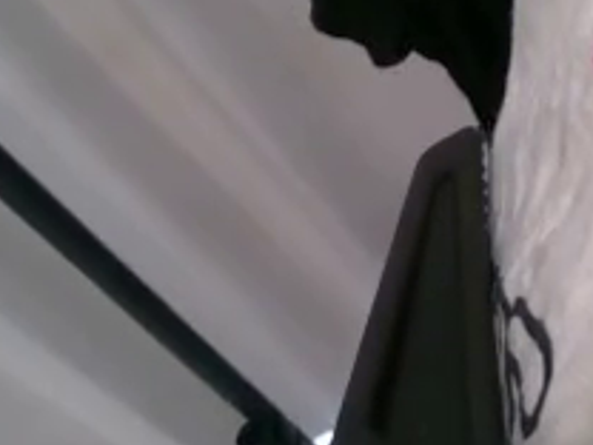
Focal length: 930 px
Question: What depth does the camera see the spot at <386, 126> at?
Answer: 49.8 in

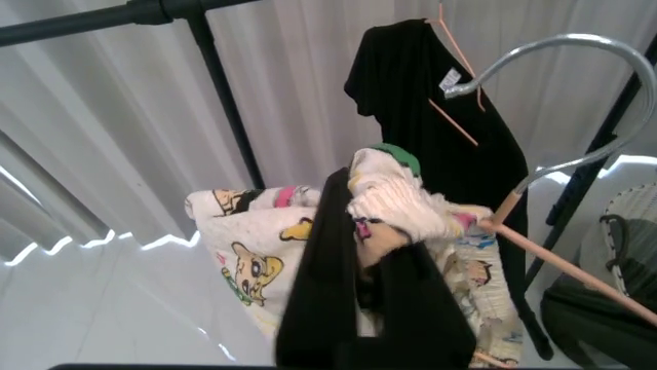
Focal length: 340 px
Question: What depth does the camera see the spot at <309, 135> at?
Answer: 50.0 in

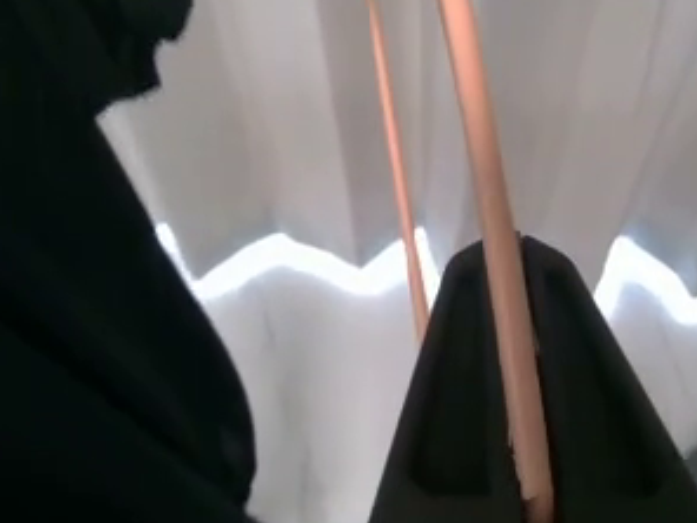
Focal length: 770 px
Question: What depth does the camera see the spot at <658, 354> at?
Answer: 47.4 in

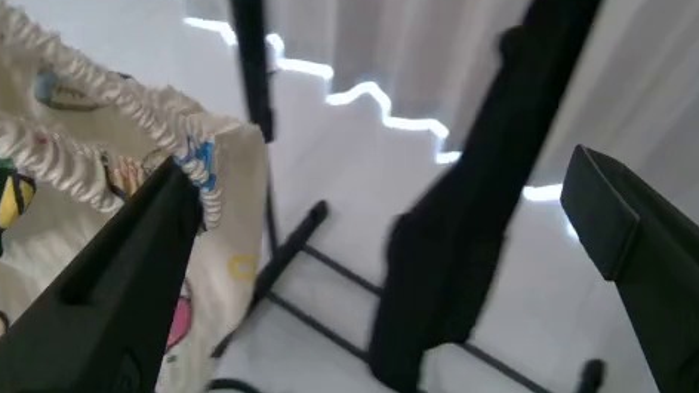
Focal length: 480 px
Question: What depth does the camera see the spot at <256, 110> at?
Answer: 28.8 in

